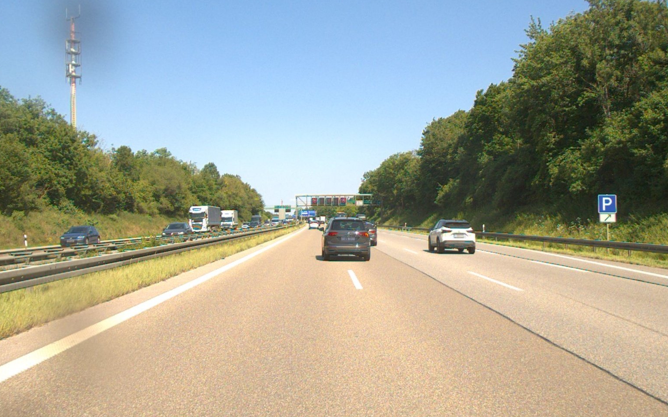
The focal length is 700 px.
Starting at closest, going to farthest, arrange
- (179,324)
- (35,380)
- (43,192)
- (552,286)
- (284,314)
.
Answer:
(35,380) < (179,324) < (284,314) < (552,286) < (43,192)

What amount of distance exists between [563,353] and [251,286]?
29.8ft

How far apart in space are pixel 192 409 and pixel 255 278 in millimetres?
12641

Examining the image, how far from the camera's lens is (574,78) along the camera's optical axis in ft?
196

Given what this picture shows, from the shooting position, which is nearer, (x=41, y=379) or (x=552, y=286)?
(x=41, y=379)

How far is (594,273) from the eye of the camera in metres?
21.2

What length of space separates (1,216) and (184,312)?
6230 centimetres

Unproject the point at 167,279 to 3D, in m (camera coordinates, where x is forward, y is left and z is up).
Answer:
(17.38, 4.12, -1.69)

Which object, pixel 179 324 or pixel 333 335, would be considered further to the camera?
pixel 179 324

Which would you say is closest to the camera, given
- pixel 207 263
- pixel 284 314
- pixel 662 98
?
pixel 284 314

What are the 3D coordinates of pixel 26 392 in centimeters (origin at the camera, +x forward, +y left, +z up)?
(611, 268, -153)

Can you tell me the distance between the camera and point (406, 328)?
9975mm

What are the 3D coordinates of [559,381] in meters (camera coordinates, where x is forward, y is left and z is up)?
(6.74, -2.17, -1.59)

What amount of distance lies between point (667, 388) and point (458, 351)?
7.85 feet

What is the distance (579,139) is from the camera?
57889mm

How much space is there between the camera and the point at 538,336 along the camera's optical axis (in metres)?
9.43

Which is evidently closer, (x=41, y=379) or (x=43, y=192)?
(x=41, y=379)

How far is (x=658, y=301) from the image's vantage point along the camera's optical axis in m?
13.8

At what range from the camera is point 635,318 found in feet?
37.2

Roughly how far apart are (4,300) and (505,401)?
7080 millimetres

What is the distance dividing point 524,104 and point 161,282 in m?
50.2

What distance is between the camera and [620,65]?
56.7 meters

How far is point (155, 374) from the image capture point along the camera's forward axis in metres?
6.94
